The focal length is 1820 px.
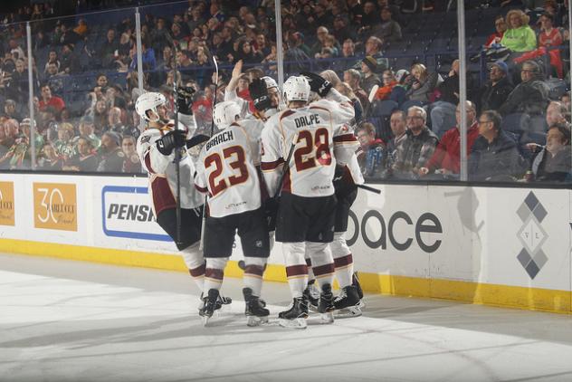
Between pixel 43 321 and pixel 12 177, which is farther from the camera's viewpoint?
pixel 12 177

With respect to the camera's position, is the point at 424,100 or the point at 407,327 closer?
the point at 407,327

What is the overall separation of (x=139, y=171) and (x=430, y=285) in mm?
4401

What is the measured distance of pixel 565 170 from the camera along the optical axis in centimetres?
1232

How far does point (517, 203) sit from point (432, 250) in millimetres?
1017

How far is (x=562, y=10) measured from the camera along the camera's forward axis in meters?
12.8

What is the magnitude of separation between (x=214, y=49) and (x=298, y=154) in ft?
17.6

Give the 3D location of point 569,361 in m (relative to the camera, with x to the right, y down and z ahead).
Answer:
(1.46, 0.88, 9.37)

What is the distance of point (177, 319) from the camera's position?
12.1 m

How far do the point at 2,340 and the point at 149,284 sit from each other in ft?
12.2

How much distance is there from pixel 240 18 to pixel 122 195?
1.93 meters

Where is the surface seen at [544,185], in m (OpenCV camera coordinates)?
(1.67, -0.04, 11.72)

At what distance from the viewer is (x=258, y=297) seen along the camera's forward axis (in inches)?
454

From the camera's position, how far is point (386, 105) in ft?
47.3

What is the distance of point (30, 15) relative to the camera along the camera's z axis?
2645 cm

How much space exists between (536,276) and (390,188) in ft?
5.92

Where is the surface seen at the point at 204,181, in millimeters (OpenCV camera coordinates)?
(-524, -61, 11766)

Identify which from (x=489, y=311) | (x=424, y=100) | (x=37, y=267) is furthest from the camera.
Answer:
(x=37, y=267)

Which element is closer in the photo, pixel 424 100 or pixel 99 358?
pixel 99 358

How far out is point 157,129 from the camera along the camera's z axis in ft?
40.3

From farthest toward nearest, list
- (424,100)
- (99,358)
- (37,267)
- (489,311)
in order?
(37,267)
(424,100)
(489,311)
(99,358)

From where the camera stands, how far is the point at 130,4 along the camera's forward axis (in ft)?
80.5

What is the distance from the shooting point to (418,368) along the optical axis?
30.3 ft
